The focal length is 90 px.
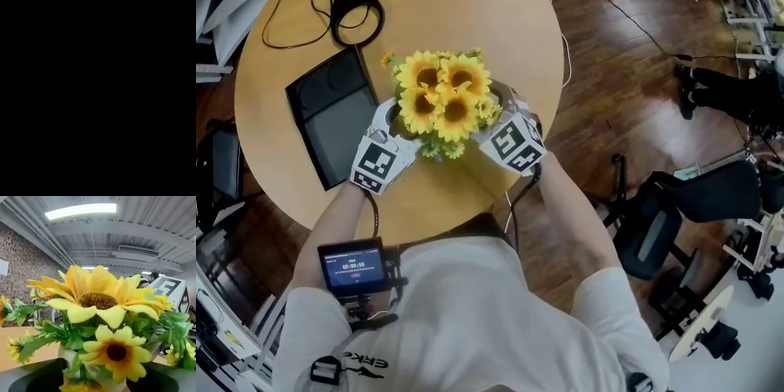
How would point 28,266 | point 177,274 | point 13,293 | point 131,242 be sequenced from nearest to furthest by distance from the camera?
point 13,293 < point 28,266 < point 131,242 < point 177,274

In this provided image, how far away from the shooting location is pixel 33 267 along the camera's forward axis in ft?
7.49

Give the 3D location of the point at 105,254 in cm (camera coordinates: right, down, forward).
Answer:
(30.0, -154.4, 361.6)

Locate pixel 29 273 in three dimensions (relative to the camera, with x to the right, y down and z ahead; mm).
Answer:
(-1775, -595, 2151)

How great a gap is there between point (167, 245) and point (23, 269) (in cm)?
432.3

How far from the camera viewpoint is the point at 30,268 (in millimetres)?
2189

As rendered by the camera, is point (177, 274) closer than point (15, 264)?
No

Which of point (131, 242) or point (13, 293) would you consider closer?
point (13, 293)

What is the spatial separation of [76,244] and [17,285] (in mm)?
2545

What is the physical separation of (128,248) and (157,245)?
1079 mm

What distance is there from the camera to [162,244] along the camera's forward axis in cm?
274.5

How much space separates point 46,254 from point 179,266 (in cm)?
543.5

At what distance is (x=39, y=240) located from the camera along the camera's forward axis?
7.828 feet

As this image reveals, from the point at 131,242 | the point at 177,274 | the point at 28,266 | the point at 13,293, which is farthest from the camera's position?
the point at 177,274

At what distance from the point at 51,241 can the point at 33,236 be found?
55.7 centimetres

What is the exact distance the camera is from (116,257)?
11.910 feet

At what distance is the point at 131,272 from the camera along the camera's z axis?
5191 millimetres

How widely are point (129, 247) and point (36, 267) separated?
2.96 metres

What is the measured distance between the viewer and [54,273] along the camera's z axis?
139.26 inches

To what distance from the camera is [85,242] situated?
129.24 inches

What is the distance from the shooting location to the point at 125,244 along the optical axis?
320.6 cm

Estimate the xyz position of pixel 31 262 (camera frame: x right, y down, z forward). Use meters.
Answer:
(-1.753, -0.912, 2.218)

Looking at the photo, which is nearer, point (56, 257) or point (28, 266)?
point (28, 266)
